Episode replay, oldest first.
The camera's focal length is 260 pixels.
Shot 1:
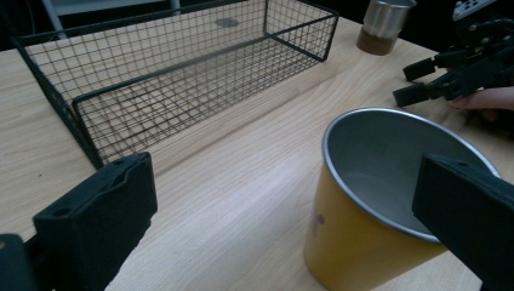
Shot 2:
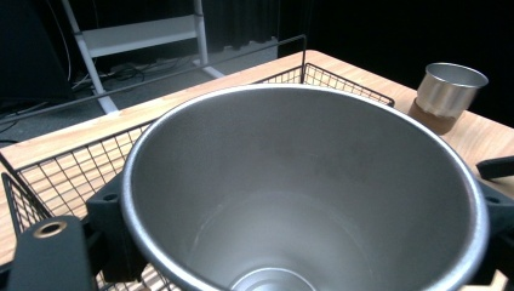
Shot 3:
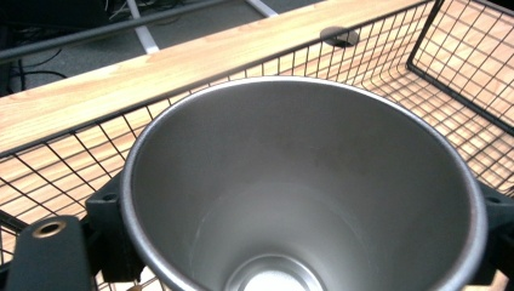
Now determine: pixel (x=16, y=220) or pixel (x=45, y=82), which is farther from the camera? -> pixel (x=45, y=82)
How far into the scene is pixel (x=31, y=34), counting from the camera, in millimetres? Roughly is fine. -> 1433
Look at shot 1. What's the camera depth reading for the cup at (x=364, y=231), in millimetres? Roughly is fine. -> 118
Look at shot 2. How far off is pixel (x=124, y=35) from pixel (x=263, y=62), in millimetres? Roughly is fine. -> 1014
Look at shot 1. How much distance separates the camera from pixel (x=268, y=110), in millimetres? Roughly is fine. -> 334
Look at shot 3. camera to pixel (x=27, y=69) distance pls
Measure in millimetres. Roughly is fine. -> 1281
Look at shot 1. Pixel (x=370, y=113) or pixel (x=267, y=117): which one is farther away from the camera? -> pixel (x=267, y=117)
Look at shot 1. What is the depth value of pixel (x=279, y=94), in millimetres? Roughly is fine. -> 361
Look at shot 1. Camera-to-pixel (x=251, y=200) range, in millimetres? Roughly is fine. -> 238
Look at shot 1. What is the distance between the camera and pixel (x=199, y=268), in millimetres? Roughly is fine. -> 193
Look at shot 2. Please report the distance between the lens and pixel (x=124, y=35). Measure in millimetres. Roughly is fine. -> 1561
